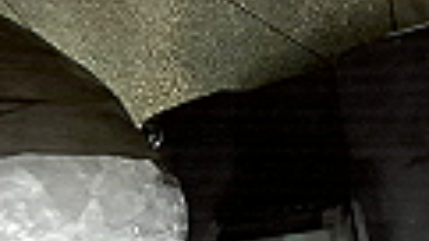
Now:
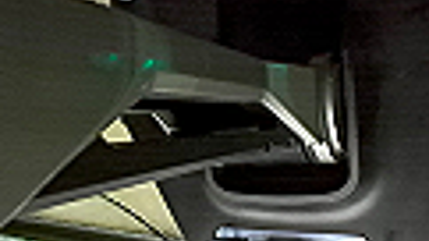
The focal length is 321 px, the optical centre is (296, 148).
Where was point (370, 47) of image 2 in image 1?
[379, 196]
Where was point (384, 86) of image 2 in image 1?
[397, 234]
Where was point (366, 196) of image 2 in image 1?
out of view
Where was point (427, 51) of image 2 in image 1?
out of view
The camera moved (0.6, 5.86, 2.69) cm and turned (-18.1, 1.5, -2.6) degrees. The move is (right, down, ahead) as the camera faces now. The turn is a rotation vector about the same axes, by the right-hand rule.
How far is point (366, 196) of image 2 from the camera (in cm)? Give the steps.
Match in image 1: out of view, so can't triangulate
Depth: about 40.4 cm
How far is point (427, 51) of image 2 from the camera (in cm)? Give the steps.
Match in image 1: out of view, so can't triangulate
Depth: about 37.3 cm
